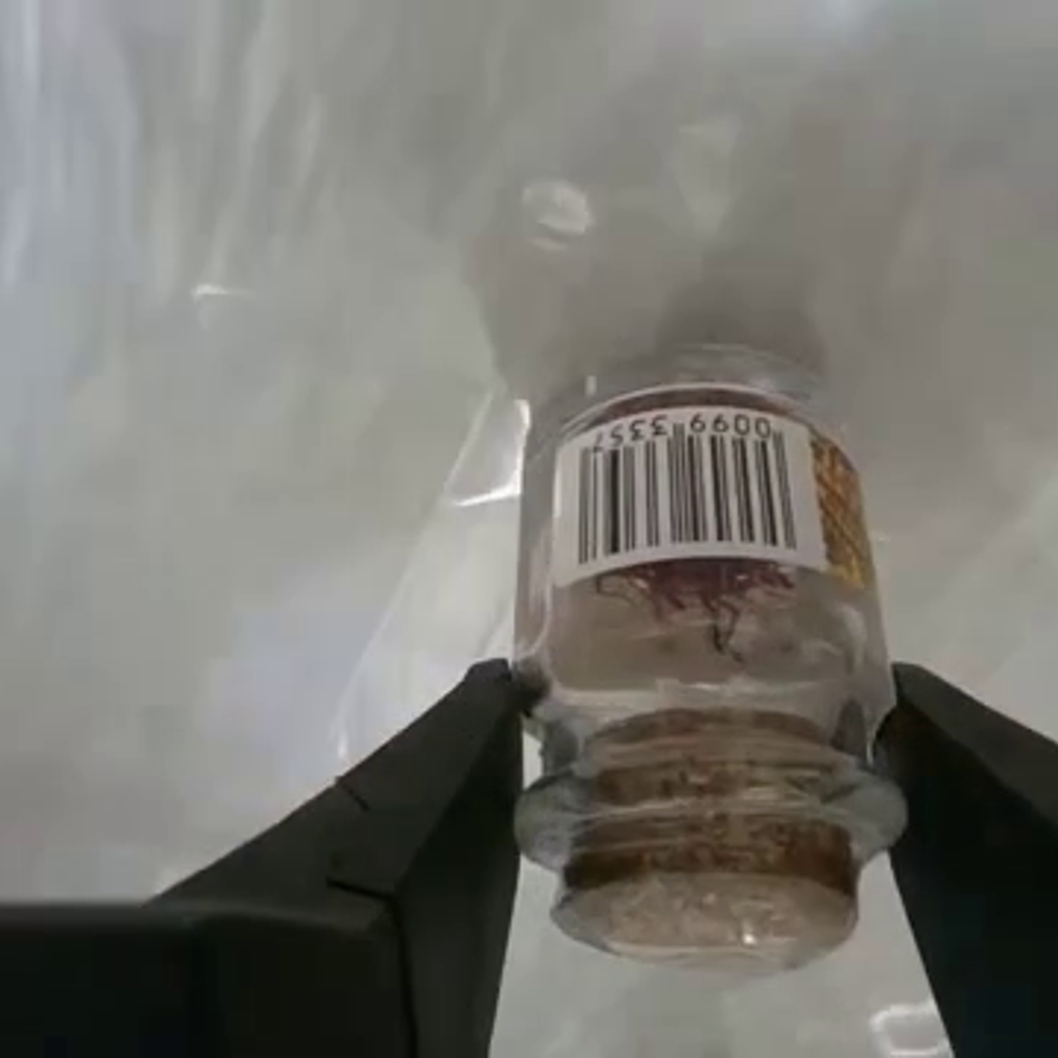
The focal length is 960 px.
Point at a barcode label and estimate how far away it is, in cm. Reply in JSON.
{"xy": [686, 495], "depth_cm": 9.9}
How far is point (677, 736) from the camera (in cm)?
8.8
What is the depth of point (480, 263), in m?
0.111
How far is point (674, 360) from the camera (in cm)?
11.2
